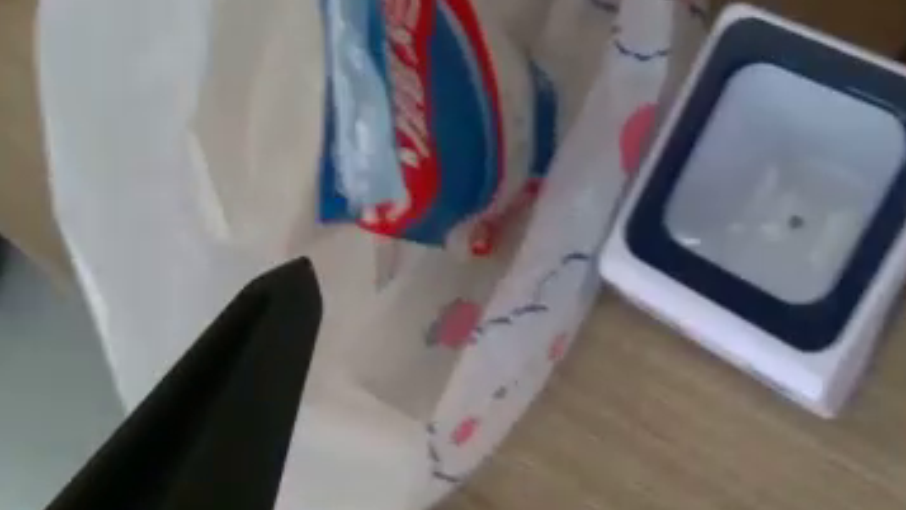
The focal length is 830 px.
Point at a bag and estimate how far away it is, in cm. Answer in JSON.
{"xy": [199, 255], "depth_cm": 29.5}
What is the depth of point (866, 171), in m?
0.254
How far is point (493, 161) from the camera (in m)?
0.328
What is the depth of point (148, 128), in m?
0.270
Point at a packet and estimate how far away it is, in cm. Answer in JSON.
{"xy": [402, 64], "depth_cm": 27.7}
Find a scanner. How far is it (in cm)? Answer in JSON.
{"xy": [795, 204], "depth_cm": 25.9}
